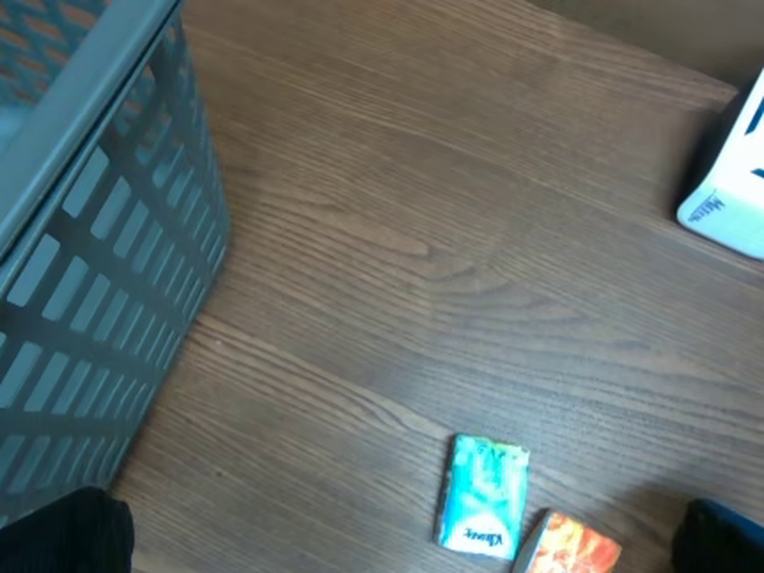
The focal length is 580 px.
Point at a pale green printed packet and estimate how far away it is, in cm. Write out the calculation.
Pixel: (488, 478)
Opposite edges: (475, 552), (493, 441)
Size in pixels = √((493 − 475)² + (552 − 441)²) = 112 px
True size ≈ 7.3 cm
Distance = focal length × true size / size in pixels = 580 × 7.3 / 112 = 37.8 cm
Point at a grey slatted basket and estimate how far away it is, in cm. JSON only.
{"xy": [31, 222], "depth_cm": 16.2}
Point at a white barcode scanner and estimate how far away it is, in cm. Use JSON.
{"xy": [759, 203], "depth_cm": 41.1}
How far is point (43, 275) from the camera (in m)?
0.20
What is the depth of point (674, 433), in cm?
42.8
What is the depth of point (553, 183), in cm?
47.3
